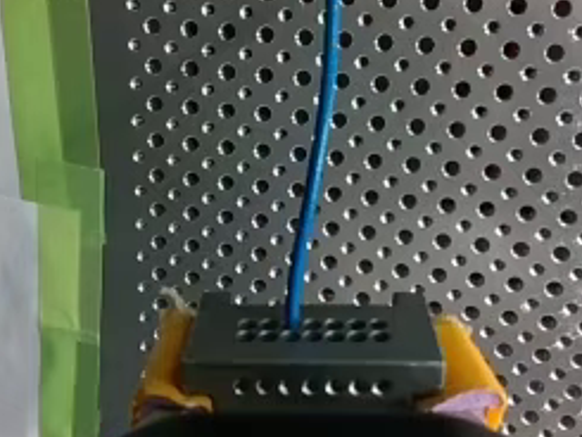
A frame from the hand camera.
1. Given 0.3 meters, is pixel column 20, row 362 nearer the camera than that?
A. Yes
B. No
B
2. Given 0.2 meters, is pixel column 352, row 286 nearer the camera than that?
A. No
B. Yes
A
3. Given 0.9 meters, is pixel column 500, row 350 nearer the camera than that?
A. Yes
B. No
A
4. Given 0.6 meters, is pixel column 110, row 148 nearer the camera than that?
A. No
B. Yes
B
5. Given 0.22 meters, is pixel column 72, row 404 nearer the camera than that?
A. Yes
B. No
B
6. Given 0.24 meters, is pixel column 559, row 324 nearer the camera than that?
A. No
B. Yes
A
